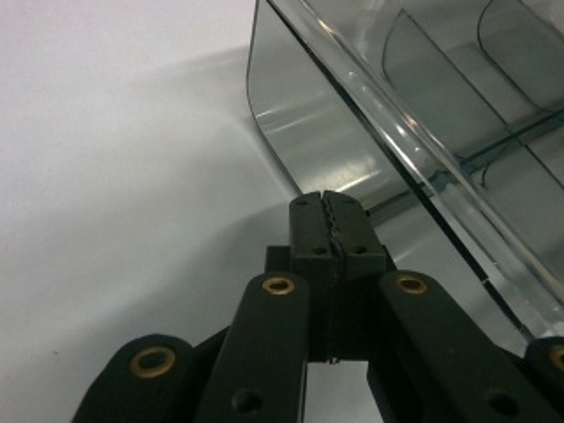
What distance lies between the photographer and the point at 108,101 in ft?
0.459

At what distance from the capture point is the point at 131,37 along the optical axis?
0.500 ft

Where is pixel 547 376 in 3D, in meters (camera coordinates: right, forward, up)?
(0.038, 0.054, -0.023)

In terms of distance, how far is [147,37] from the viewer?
15.4 centimetres

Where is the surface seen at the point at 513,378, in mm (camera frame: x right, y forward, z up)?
(31, 50, -22)

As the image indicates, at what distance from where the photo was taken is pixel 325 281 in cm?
7.5

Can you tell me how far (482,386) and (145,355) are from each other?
46 millimetres

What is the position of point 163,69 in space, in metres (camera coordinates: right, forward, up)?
(-0.047, 0.150, 0.056)

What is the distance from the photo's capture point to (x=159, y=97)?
0.145m

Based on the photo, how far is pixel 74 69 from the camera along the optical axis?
0.142 meters

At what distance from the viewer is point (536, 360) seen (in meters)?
0.056

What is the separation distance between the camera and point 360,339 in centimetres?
7.7

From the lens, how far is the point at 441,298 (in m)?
0.067
